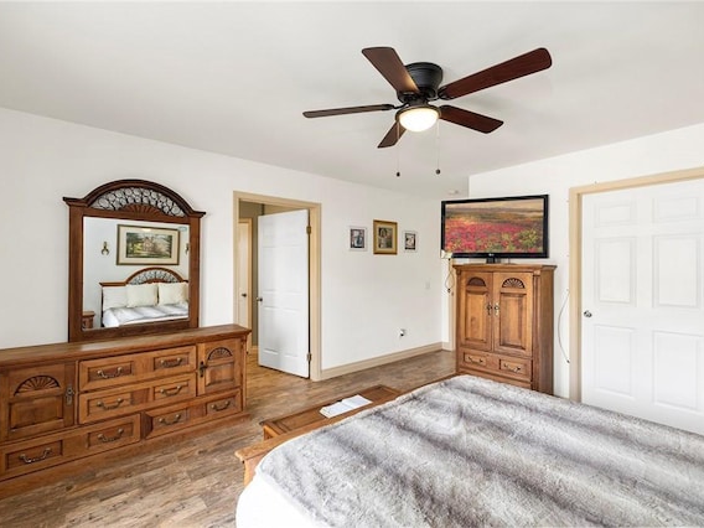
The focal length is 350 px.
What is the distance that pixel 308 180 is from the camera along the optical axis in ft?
13.2

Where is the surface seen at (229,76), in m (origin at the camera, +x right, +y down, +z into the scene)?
(-0.68, -1.04, 1.97)

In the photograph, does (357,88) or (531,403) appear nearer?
(531,403)

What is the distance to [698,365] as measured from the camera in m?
2.65

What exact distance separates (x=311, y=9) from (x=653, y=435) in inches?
86.3

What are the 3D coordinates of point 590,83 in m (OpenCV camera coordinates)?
(1.37, -1.03, 2.03)

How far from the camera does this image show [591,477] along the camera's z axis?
112 centimetres

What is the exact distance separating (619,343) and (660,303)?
47 centimetres

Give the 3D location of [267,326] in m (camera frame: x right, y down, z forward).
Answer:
(-1.10, 0.81, 4.60)

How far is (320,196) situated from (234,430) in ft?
8.41

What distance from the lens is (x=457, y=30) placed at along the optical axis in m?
1.57

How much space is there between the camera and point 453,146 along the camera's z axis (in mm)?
3107

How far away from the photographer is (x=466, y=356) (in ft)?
11.6

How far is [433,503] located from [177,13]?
203 cm

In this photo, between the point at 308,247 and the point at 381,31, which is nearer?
the point at 381,31

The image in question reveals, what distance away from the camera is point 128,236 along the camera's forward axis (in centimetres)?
283

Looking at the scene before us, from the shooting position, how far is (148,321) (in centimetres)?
291

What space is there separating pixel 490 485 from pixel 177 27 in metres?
2.16

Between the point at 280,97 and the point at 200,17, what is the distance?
71 centimetres

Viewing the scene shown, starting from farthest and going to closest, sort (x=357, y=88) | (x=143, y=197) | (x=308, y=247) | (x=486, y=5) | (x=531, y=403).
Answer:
(x=308, y=247), (x=143, y=197), (x=357, y=88), (x=531, y=403), (x=486, y=5)

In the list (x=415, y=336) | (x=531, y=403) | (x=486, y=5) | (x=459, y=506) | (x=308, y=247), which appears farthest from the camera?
(x=415, y=336)

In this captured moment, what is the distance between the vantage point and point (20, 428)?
6.96 feet

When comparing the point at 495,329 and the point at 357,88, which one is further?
the point at 495,329
